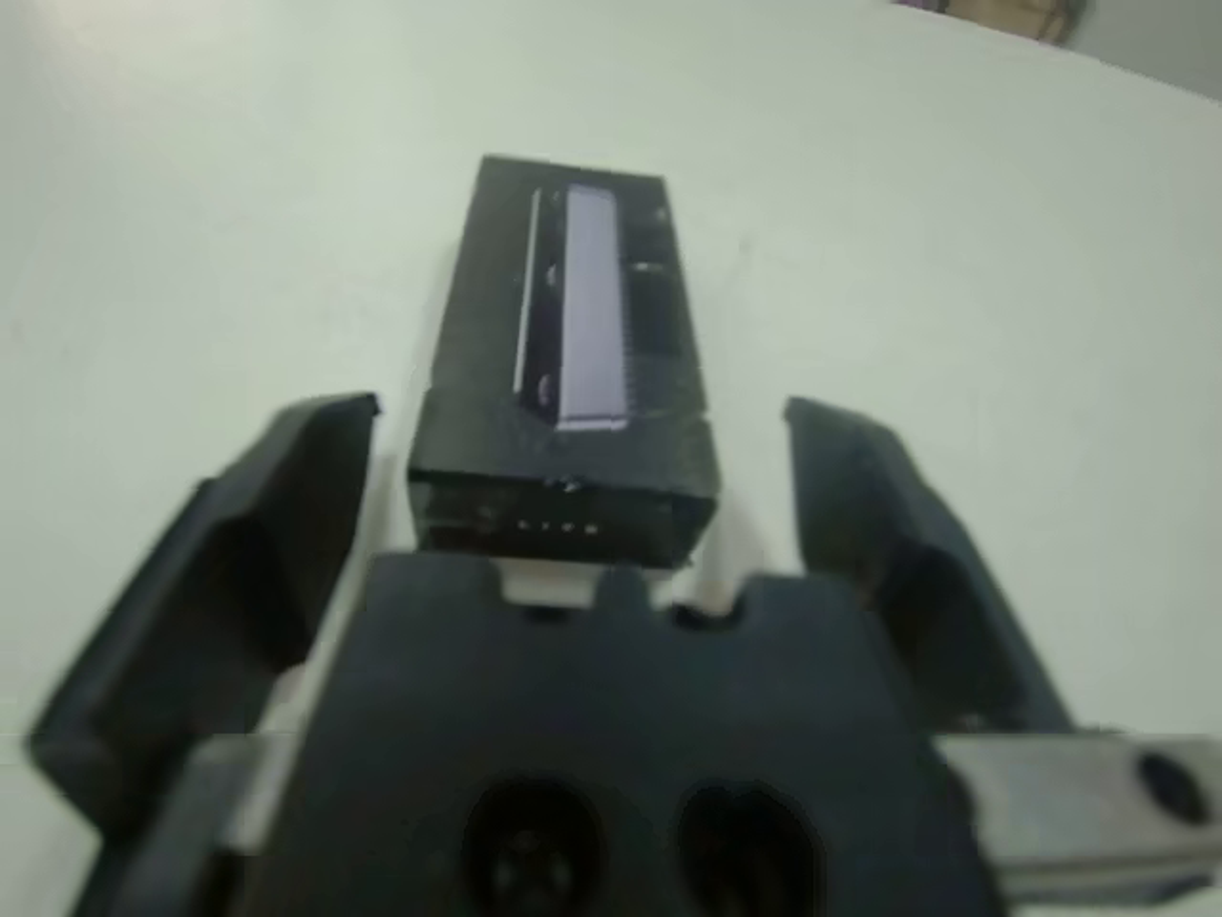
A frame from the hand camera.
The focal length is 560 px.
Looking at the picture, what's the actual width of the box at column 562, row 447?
Maybe 5.2 cm.
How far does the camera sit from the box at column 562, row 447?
Roughly 9.8 cm.
